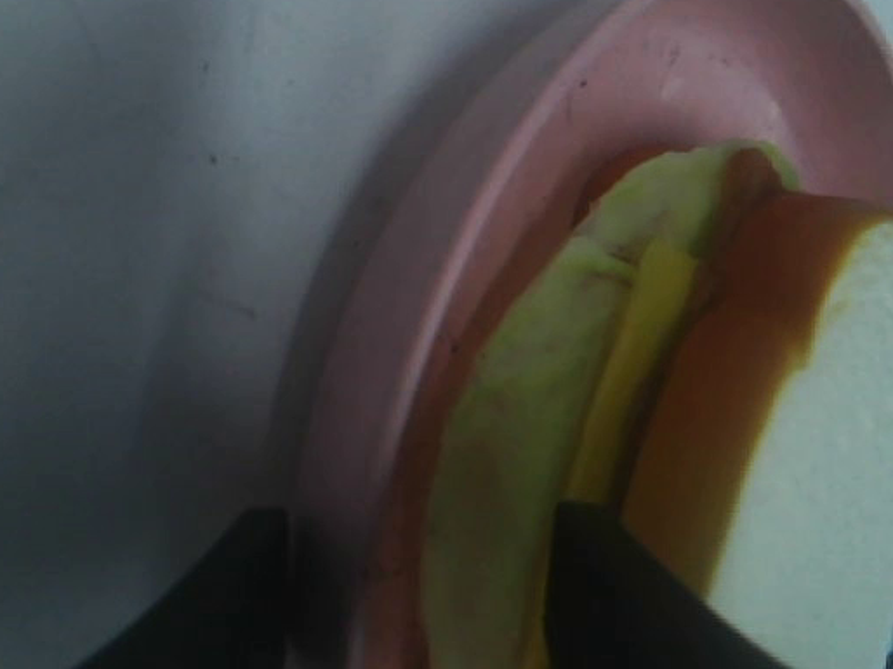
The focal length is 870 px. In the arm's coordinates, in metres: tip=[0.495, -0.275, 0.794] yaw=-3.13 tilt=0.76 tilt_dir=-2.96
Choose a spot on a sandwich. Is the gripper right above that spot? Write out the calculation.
Sandwich: at (681, 483)
Where the gripper would land: (279, 494)
Error right in the picture ≈ 0.047 m
Error up in the picture ≈ 0.002 m
Picture right, in the arm's axes = (cos(yaw), sin(yaw)) = (cos(-3.13), sin(-3.13)) = (-1.000, -0.012)
Picture up, in the arm's axes = (-sin(yaw), cos(yaw)) = (0.012, -1.000)
Move = error right · picture right + error up · picture up = 0.047 · (-1.000, -0.012) + 0.002 · (0.012, -1.000) = (-0.047, -0.003) m
Goal = tip + move = (0.495, -0.275) + (-0.047, -0.003) = (0.448, -0.278) m
Distance to move = √((-0.047)² + (-0.003)²) = 0.047 m
Lined up (within 0.02 m)? 0.047 ≥ 0.02, so no
